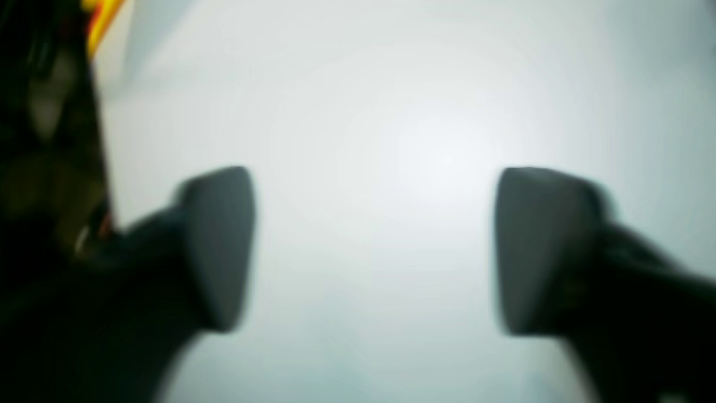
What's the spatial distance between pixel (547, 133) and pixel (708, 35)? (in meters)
0.077

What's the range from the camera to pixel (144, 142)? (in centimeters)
54.7

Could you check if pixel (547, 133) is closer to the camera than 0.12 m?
no

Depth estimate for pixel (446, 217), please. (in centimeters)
24.1

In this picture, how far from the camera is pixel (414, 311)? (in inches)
9.7

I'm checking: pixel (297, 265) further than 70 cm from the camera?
no

